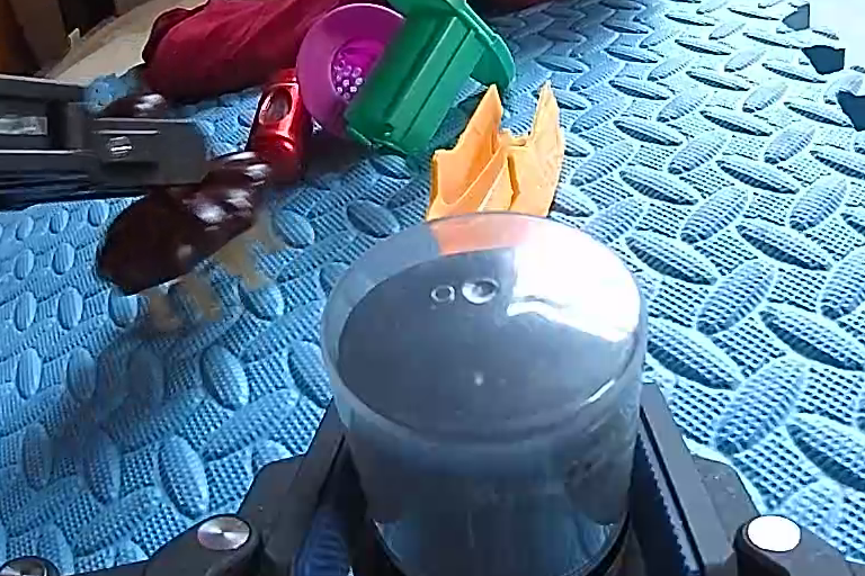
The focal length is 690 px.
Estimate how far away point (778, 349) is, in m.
0.150
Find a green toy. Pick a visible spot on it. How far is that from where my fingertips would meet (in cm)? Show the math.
Where the fingertips would meet: at (498, 408), depth ≈ 12.9 cm
Green toy: at (444, 43), depth ≈ 24.9 cm
Forward = object depth - fingertip depth = 24.9 - 12.9 = 12.0 cm
Right of the fingertips ≈ -1.9 cm
Down from the fingertips ≈ -10.1 cm
Total distance = sqrt(forward^2 + right^2 + down^2) = sqrt(12.0^2 + (-1.9)^2 + (-10.1)^2) = 15.8 cm
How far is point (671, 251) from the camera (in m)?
0.186
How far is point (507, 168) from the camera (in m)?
0.195
